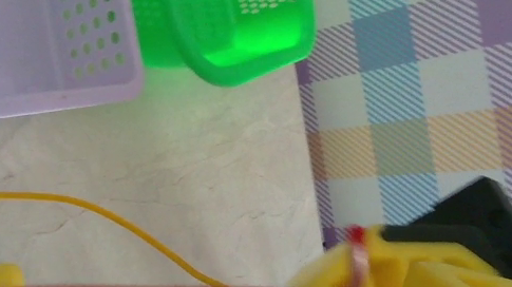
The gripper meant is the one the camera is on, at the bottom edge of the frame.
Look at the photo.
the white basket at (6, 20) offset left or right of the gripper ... left: 14 cm
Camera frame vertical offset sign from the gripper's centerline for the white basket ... up
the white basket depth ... 29 cm
